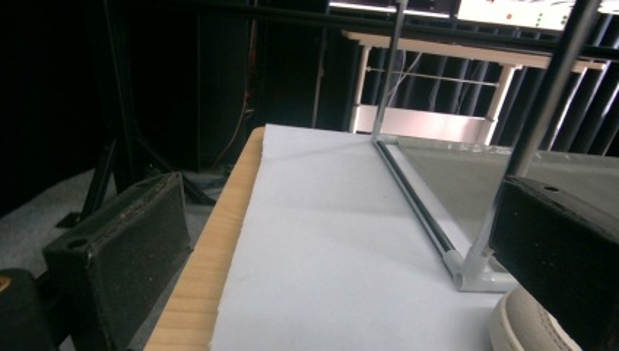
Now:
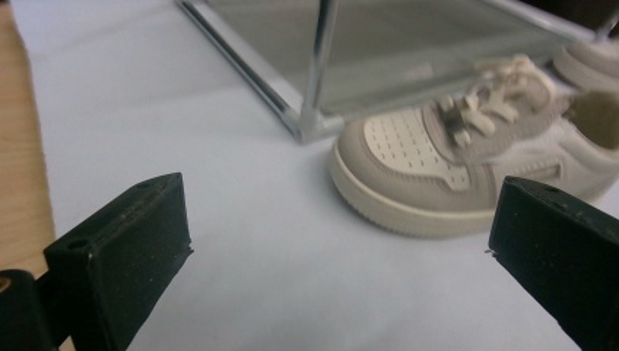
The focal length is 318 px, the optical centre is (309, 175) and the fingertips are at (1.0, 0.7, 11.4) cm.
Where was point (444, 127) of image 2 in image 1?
out of view
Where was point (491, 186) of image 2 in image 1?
out of view
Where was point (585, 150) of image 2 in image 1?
out of view
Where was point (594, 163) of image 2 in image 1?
out of view
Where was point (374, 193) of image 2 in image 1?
out of view
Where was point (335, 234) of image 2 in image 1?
out of view
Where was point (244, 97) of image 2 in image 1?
[411, 228]
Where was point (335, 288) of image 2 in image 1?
out of view
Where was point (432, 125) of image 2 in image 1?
out of view
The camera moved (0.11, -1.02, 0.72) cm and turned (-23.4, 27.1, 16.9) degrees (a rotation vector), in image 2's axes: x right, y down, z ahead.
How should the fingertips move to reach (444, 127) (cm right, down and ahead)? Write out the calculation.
Match in image 1: out of view, so can't triangulate
Depth ≈ 16.4 cm
Right of the camera = (x − centre x) × depth / focal length = (444 − 309) × 16.4 / 318 = 7.0 cm
Down from the camera = (y − centre y) × depth / focal length = (127 − 175) × 16.4 / 318 = -2.5 cm
From the fingertips = (right, down, depth) − fingertips = (7.0, -2.5, 16.4) − (1.0, 0.7, 11.4) = (6.0, -3.2, 5.0) cm
Between the fingers? no
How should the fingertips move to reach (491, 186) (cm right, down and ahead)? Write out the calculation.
Match in image 1: out of view, so can't triangulate
Depth ≈ 16.0 cm
Right of the camera = (x − centre x) × depth / focal length = (491 − 309) × 16.0 / 318 = 9.2 cm
Down from the camera = (y − centre y) × depth / focal length = (186 − 175) × 16.0 / 318 = 0.6 cm
From the fingertips = (right, down, depth) − fingertips = (9.2, 0.6, 16.0) − (1.0, 0.7, 11.4) = (8.2, -0.1, 4.6) cm
Between the fingers? no
